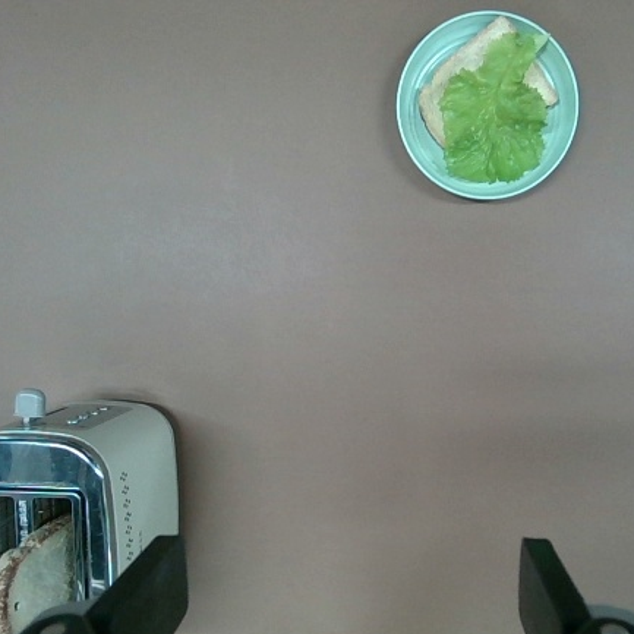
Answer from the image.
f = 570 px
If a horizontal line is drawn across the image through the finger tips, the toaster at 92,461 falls above it.
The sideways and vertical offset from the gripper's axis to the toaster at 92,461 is 10.3 inches left and 2.5 inches down.
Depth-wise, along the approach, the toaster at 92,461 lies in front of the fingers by 13.7 inches.
